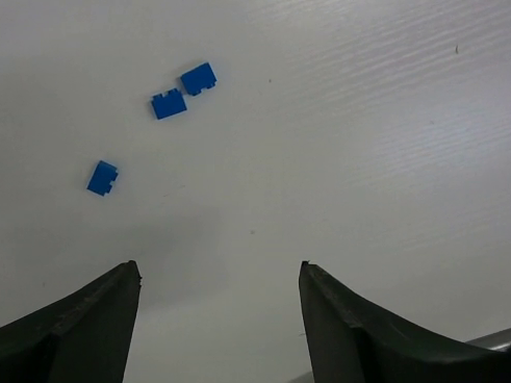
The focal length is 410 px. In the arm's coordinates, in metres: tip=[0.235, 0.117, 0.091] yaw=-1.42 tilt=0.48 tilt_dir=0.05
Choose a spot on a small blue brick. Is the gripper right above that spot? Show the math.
Small blue brick: pixel (168, 103)
Where the gripper would land: (215, 194)
Gap right in the image: about -0.022 m
Gap up in the image: about 0.052 m
Image right, in the arm's axes = (cos(yaw), sin(yaw)) = (cos(-1.42), sin(-1.42)) = (0.150, -0.989)
Image up, in the arm's axes = (-sin(yaw), cos(yaw)) = (0.989, 0.150)
Move = gap right * image right + gap up * image up = -0.022 * (0.150, -0.989) + 0.052 * (0.989, 0.150) = (0.048, 0.030) m
New position = tip + move = (0.235, 0.117) + (0.048, 0.030) = (0.283, 0.147) m
Distance to move = sqrt(0.048^2 + 0.030^2) = 0.057 m
Lined up (within 0.02 m)? 0.057 >= 0.02, so no
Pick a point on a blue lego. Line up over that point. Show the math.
Blue lego: pixel (201, 77)
Where the gripper would land: (215, 194)
Gap right in the image: about -0.006 m
Gap up in the image: about 0.064 m
Image right, in the arm's axes = (cos(yaw), sin(yaw)) = (cos(-1.42), sin(-1.42)) = (0.150, -0.989)
Image up, in the arm's axes = (-sin(yaw), cos(yaw)) = (0.989, 0.150)
Move = gap right * image right + gap up * image up = -0.006 * (0.150, -0.989) + 0.064 * (0.989, 0.150) = (0.062, 0.016) m
New position = tip + move = (0.235, 0.117) + (0.062, 0.016) = (0.297, 0.133) m
Distance to move = sqrt(0.062^2 + 0.016^2) = 0.064 m
Already lined up (within 0.02 m)? 0.064 >= 0.02, so no
